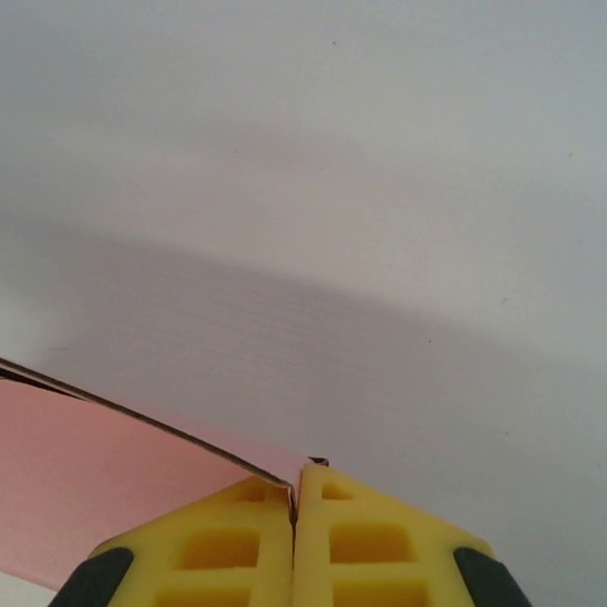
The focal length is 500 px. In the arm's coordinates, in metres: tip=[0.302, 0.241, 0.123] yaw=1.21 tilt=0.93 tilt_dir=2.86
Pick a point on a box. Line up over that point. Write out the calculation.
Box: at (46, 493)
Where the gripper would land: (326, 522)
Error right in the image ≈ -0.063 m
Error up in the image ≈ 0.002 m
Image right, in the arm's axes = (cos(yaw), sin(yaw)) = (cos(1.21), sin(1.21)) = (0.353, 0.936)
Image up, in the arm's axes = (-sin(yaw), cos(yaw)) = (-0.936, 0.353)
Move = error right × image right + error up × image up = -0.063 × (0.353, 0.936) + 0.002 × (-0.936, 0.353) = (-0.024, -0.058) m
New position = tip + move = (0.302, 0.241) + (-0.024, -0.058) = (0.278, 0.183) m
Distance to move = √((-0.024)² + (-0.058)²) = 0.063 m
Already lined up (within 0.02 m)? 0.063 ≥ 0.02, so no
